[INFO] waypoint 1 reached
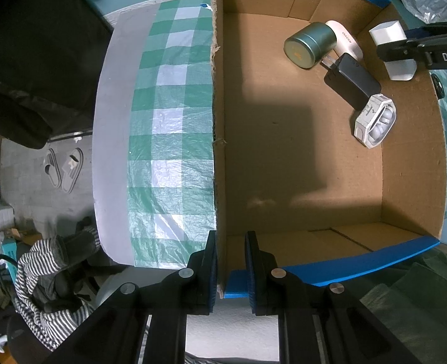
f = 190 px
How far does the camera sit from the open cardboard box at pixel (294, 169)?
19.7 centimeters
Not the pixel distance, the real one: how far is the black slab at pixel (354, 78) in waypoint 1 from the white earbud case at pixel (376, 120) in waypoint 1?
5.4 centimeters
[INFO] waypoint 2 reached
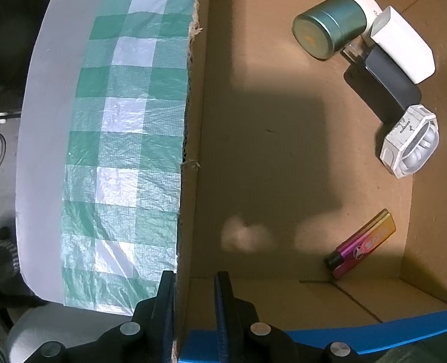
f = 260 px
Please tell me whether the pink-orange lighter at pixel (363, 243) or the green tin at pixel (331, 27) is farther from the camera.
the pink-orange lighter
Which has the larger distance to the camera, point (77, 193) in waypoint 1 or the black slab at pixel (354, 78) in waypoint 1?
point (77, 193) in waypoint 1
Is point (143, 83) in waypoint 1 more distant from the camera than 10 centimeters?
yes
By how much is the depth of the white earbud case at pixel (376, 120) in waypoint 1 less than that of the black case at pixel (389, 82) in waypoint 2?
2.7 centimeters
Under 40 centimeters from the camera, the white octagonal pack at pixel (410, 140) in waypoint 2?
yes
